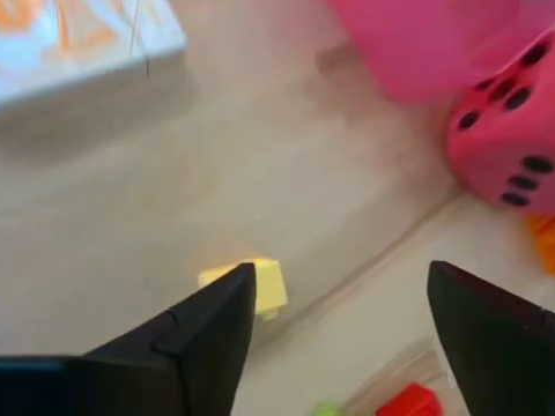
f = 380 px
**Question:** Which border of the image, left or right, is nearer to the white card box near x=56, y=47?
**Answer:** left

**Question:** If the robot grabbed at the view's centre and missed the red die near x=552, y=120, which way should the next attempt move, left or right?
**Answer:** right

